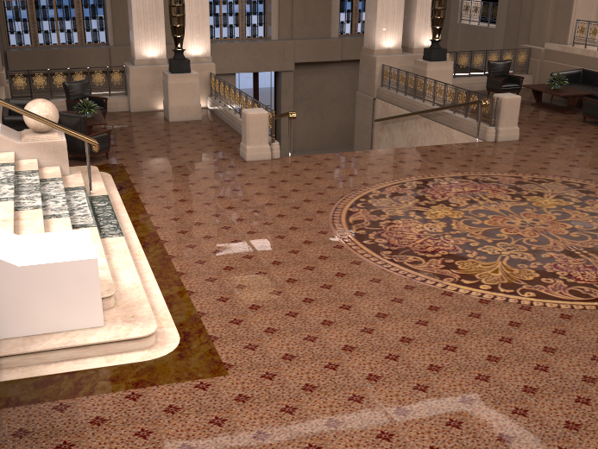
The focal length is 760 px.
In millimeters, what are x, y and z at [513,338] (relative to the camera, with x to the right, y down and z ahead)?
(1971, 1054, 7032)

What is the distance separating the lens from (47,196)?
31.3 ft

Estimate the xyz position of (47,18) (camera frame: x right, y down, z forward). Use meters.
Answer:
(-7.54, -6.15, 23.13)

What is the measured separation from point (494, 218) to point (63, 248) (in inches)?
235

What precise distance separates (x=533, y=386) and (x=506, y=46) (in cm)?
1771

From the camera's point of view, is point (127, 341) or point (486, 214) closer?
point (127, 341)

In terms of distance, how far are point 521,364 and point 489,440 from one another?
49.5 inches

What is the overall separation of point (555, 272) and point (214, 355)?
4.14 m

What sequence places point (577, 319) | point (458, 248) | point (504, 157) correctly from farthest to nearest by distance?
1. point (504, 157)
2. point (458, 248)
3. point (577, 319)

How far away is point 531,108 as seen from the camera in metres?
17.8

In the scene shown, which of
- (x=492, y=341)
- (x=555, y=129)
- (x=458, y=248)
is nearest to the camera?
(x=492, y=341)

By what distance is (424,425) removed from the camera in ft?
18.6

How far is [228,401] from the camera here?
5900mm

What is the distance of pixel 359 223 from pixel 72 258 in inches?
178

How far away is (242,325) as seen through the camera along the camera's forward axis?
7177 millimetres

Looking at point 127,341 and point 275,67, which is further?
point 275,67

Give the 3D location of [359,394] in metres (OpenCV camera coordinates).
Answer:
(0.49, 1.36, 6.06)

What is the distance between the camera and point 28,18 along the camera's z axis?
22955mm

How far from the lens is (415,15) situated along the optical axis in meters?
19.1

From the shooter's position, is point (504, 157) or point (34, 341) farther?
point (504, 157)

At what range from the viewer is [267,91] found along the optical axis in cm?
2561

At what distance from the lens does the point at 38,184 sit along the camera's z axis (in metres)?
9.59

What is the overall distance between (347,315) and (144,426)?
2574 millimetres
